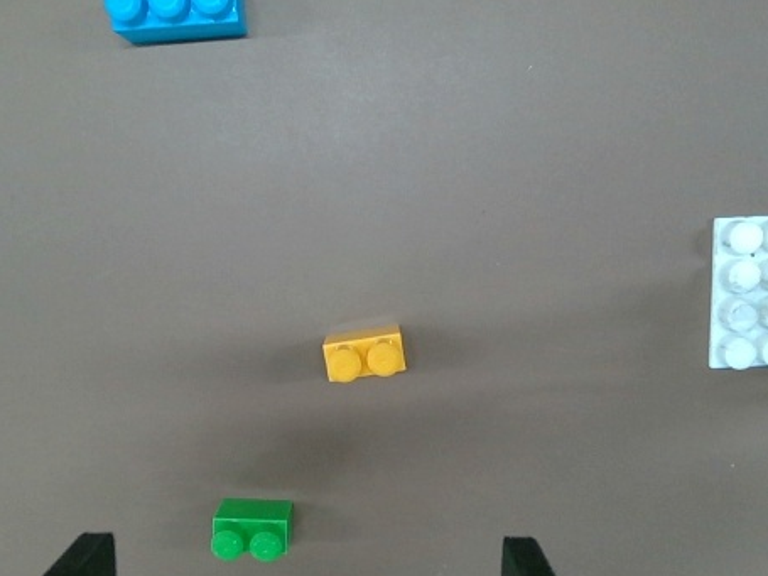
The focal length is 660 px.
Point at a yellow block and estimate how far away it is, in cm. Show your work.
Pixel: (365, 353)
Edges: (326, 361), (403, 348)
Size in pixels = sqrt((403 - 326)**2 + (361 - 348)**2) = 78 px
Actual size ~ 6.0 cm
Depth = focal length * actual size / size in pixels = 660 * 6.0 / 78 = 50.8 cm
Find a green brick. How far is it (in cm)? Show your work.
Pixel: (248, 524)
Edges: (213, 528), (289, 531)
Size in pixels = sqrt((289 - 213)**2 + (531 - 528)**2) = 76 px
Actual size ~ 6.3 cm
Depth = focal length * actual size / size in pixels = 660 * 6.3 / 76 = 54.7 cm
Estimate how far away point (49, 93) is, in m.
0.52
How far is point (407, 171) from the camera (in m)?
0.53
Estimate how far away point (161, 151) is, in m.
0.53
